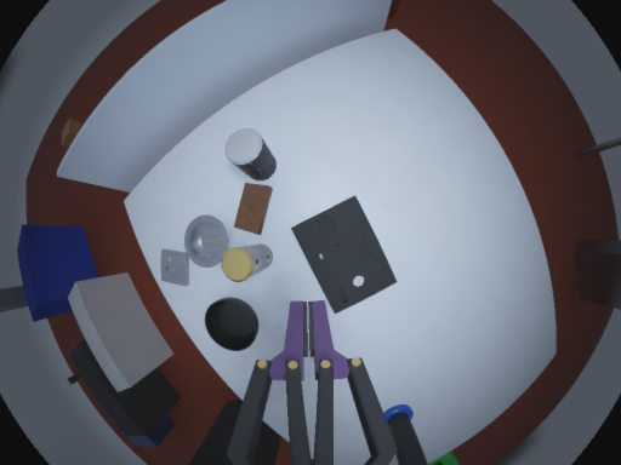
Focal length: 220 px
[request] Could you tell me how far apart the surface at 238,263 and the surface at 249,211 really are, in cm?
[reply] 15 cm
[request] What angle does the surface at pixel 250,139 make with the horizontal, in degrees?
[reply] 1 deg
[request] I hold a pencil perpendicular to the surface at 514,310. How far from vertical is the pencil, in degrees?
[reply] 0 deg
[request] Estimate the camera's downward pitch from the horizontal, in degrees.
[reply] 87 deg
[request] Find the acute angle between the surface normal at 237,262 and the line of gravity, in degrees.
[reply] 0 deg
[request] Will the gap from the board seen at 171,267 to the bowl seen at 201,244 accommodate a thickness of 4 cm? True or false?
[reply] false
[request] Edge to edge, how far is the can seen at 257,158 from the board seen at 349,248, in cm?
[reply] 11 cm
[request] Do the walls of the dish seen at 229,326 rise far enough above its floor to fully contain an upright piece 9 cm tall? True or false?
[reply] false
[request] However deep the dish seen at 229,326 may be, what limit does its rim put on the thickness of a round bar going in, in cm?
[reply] 11 cm
